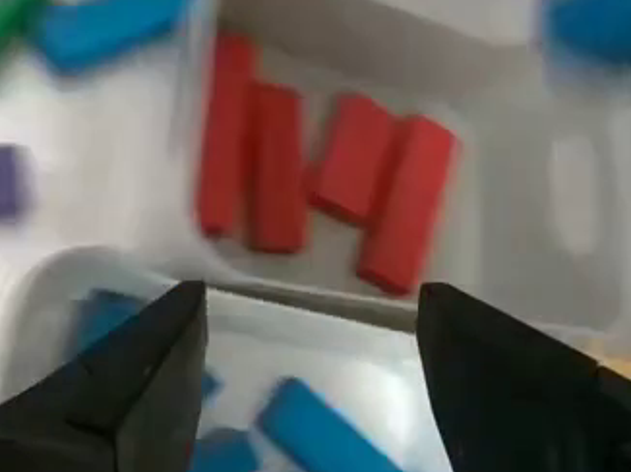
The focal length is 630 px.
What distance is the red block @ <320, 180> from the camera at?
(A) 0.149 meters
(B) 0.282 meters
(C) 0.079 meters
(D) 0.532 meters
(B) 0.282 meters
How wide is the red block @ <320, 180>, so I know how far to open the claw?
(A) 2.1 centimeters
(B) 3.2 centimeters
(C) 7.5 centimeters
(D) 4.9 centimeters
(B) 3.2 centimeters
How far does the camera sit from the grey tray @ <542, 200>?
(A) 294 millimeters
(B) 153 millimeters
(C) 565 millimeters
(A) 294 millimeters
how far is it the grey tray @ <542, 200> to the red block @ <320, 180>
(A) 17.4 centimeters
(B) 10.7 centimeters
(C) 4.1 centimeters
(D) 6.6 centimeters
(B) 10.7 centimeters
